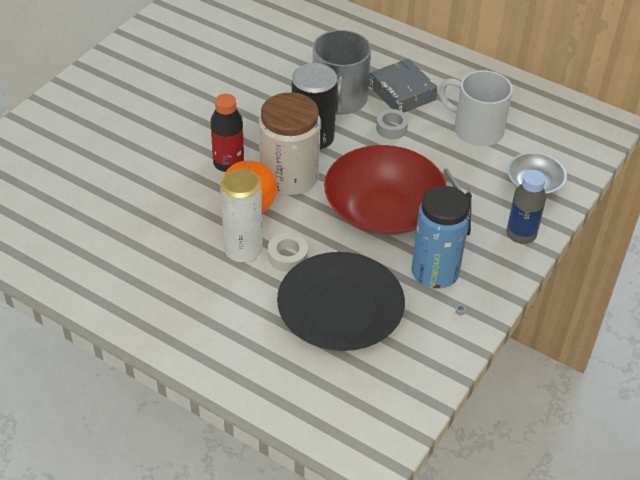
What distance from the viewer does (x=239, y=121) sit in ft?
5.168

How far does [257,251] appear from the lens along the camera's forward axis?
1503 mm

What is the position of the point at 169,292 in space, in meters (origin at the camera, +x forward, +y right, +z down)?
(1.471, -0.201, 0.070)

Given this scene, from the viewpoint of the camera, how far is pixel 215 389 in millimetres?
1367

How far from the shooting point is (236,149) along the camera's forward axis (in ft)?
5.256

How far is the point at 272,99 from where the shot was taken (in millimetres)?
1545

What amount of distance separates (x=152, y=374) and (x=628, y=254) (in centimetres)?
160.3

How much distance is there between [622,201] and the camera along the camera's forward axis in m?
2.045

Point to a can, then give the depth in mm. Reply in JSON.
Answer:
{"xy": [241, 215], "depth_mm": 1436}

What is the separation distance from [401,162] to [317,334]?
0.330 meters

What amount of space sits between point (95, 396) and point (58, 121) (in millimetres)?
832

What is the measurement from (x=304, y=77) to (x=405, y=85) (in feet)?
0.690

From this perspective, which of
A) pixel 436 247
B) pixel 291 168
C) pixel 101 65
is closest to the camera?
pixel 436 247

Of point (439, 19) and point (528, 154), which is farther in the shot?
point (439, 19)

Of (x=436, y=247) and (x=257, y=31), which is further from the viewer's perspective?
(x=257, y=31)

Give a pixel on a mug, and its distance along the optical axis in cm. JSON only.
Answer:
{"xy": [476, 114], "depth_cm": 163.9}

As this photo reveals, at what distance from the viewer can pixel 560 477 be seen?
7.347 feet

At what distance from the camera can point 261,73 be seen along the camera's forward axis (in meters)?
1.788

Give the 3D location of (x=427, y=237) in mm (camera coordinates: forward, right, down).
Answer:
(1416, 139, -3)
